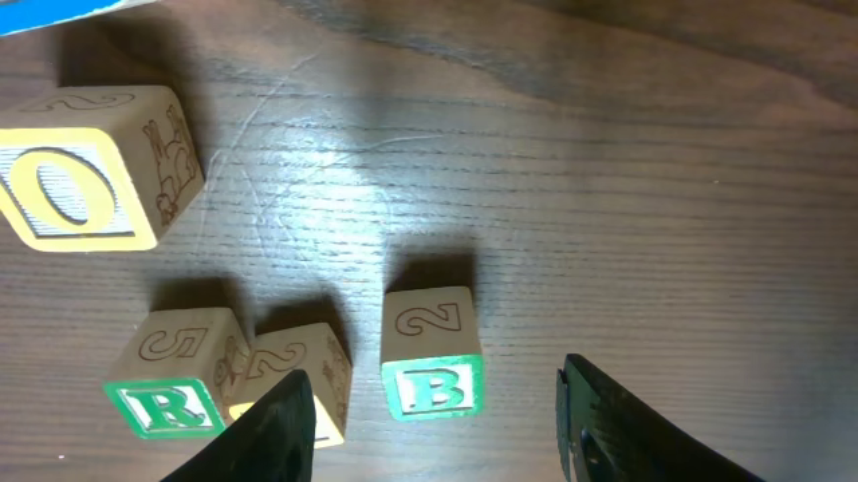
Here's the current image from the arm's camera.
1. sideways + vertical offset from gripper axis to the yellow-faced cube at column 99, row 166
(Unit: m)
You'd move 0.07 meters left and 0.05 meters up.
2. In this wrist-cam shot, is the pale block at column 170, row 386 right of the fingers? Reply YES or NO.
NO
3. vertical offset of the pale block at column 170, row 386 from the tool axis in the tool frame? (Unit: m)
Move 0.02 meters down.
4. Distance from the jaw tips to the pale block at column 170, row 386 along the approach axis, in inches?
That'd be 1 inch.
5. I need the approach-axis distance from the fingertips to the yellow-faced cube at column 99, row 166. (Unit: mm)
Around 13 millimeters forward.
